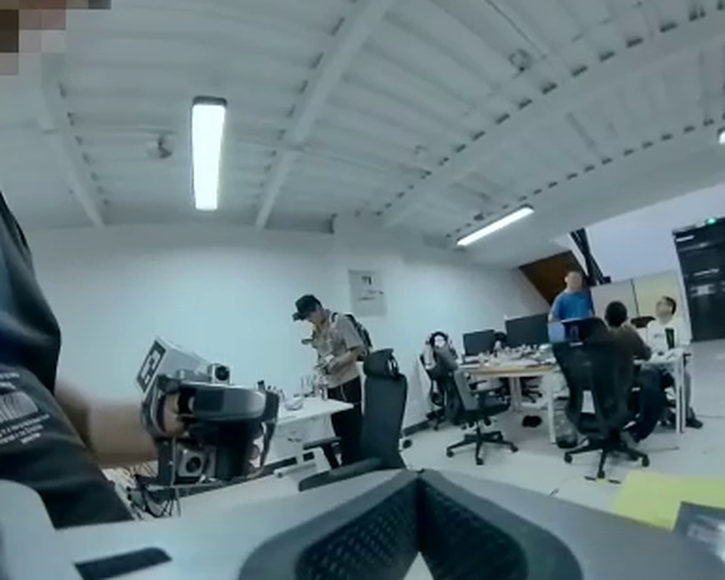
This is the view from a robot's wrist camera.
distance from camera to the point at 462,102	2.01 m
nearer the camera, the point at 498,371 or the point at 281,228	the point at 498,371
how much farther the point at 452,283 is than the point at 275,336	1.38 m
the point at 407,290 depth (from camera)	3.97 m
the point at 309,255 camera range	3.54 m
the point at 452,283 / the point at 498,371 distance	2.09 m
